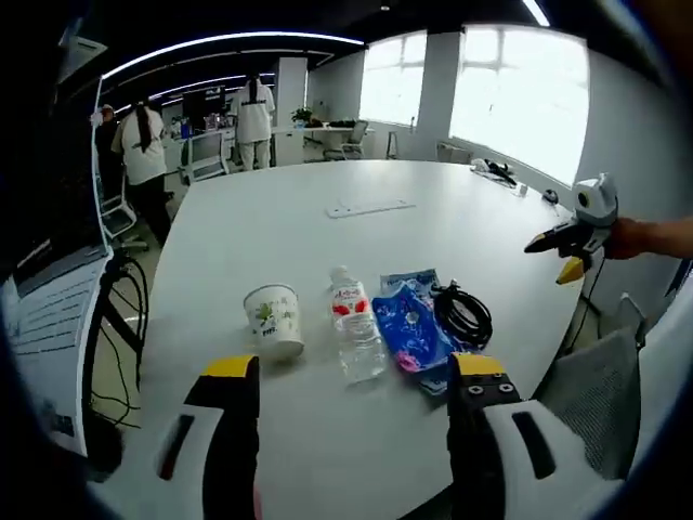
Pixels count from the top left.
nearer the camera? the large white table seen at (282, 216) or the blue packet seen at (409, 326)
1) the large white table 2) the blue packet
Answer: 2
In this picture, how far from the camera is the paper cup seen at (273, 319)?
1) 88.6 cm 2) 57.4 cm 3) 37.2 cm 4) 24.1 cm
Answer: 4
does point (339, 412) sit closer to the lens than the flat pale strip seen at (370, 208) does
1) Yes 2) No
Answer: 1
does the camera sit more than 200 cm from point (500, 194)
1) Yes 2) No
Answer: 2
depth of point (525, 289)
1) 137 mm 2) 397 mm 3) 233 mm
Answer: 2
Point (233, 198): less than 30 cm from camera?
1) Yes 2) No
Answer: 2
